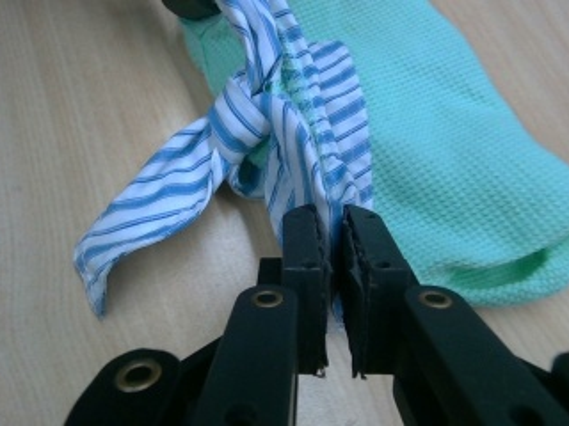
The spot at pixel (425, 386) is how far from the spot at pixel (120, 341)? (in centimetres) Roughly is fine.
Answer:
9
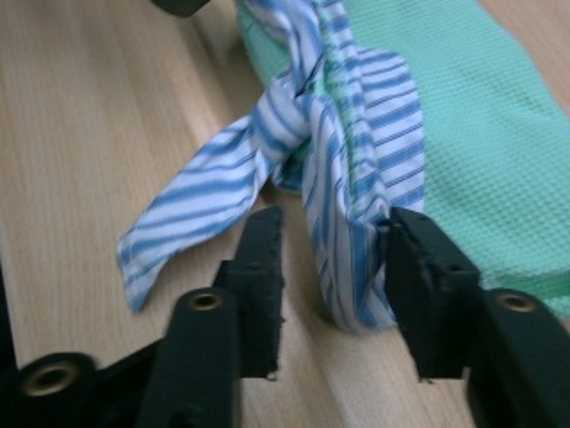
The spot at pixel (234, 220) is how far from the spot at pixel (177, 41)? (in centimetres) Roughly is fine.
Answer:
10
